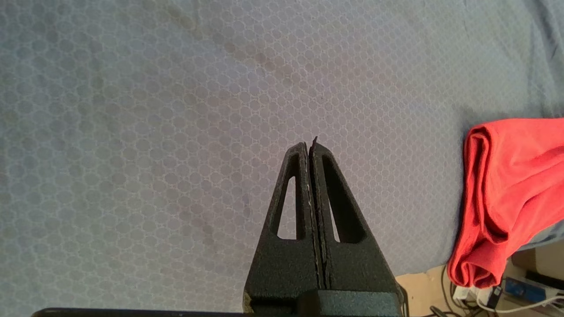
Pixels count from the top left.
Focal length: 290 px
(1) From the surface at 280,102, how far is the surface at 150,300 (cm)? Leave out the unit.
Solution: 14.8
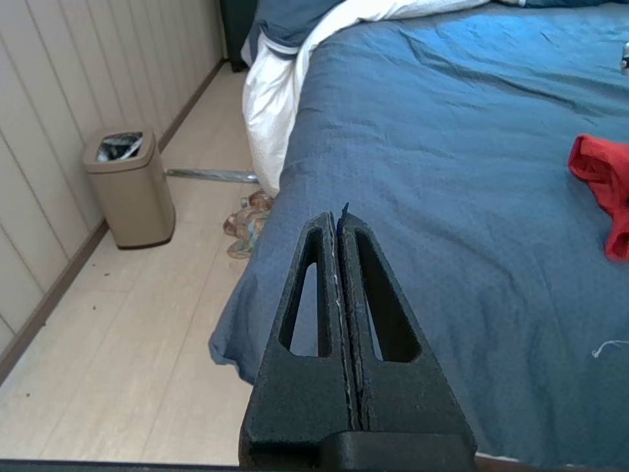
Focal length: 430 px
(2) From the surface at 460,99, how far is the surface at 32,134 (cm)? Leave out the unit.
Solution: 81.7
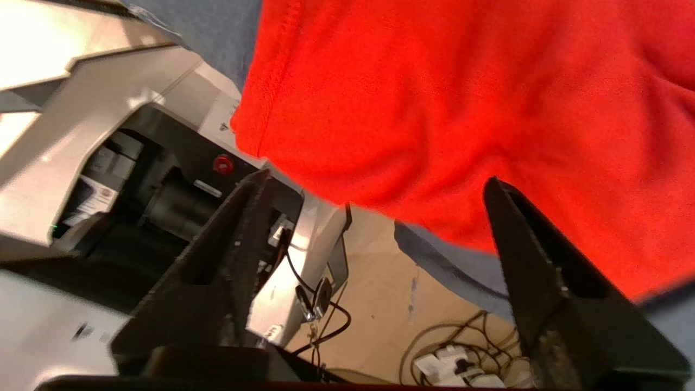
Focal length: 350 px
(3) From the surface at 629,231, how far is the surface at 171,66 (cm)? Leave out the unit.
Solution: 51.6
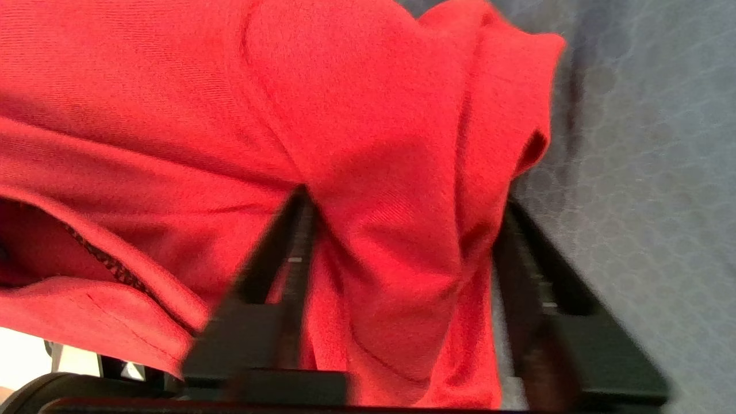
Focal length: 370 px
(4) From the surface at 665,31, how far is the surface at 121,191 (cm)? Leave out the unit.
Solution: 16.8
